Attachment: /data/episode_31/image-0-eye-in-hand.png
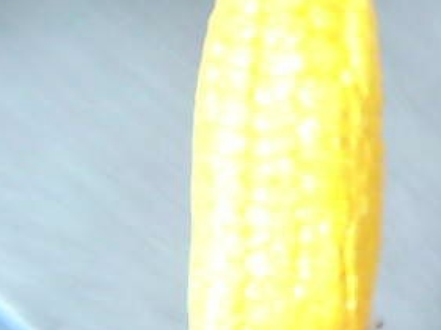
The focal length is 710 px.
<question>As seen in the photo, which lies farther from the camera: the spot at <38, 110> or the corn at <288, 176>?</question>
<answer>The spot at <38, 110></answer>
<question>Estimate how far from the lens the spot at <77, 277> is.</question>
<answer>About 30.8 centimeters</answer>
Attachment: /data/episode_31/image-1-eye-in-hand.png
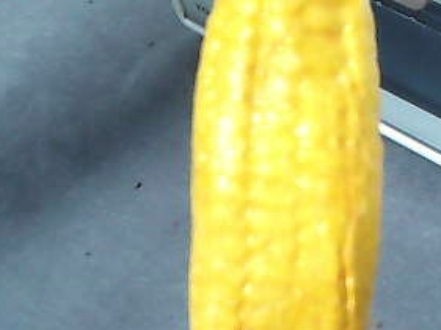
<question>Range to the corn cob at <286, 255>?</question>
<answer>About 11.1 centimeters</answer>
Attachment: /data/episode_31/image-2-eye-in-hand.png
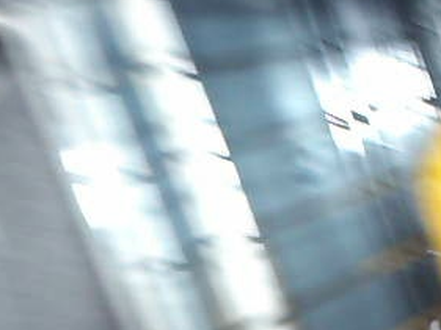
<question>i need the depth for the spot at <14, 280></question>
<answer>About 23.1 centimeters</answer>
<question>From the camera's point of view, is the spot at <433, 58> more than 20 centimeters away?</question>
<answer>Yes</answer>
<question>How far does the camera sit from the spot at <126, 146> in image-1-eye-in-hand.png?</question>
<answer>About 51.7 centimeters</answer>
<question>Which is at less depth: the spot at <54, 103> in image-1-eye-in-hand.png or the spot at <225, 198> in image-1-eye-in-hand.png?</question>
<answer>The spot at <225, 198> in image-1-eye-in-hand.png</answer>
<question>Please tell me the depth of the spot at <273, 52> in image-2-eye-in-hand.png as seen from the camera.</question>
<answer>About 29.5 centimeters</answer>
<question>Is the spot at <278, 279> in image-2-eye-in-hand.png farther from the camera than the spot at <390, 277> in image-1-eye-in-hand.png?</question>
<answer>No</answer>
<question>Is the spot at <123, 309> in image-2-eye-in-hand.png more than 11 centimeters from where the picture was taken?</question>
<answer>Yes</answer>
